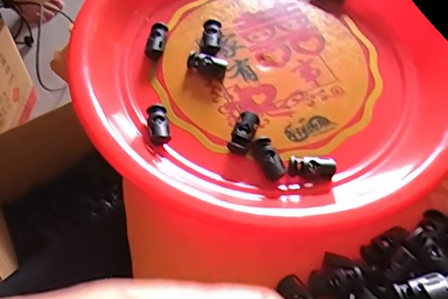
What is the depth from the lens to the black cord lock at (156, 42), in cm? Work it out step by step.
Edges: (162, 23), (151, 60)
True span across the line of sight ≈ 2.8 cm
Apparent span = √((162 - 151)² + (60 - 23)²) = 39 px
Focal length ≈ 480 px
Depth = focal length · true span / apparent span = 480 · 2.8 / 39 = 34.5 cm
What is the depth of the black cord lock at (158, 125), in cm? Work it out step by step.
Edges: (155, 104), (161, 145)
True span across the line of sight ≈ 2.7 cm
Apparent span = √((161 - 155)² + (145 - 104)²) = 41 px
Depth = focal length · true span / apparent span = 480 · 2.7 / 41 = 31.6 cm
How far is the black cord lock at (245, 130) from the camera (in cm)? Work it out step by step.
Edges: (251, 111), (235, 154)
True span across the line of sight ≈ 2.9 cm
Apparent span = √((251 - 235)² + (154 - 111)²) = 46 px
Depth = focal length · true span / apparent span = 480 · 2.9 / 46 = 30.3 cm
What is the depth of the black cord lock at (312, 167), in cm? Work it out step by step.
Edges: (287, 168), (336, 170)
True span across the line of sight ≈ 3.0 cm
Apparent span = √((336 - 287)² + (170 - 168)²) = 49 px
Depth = focal length · true span / apparent span = 480 · 3.0 / 49 = 29.4 cm
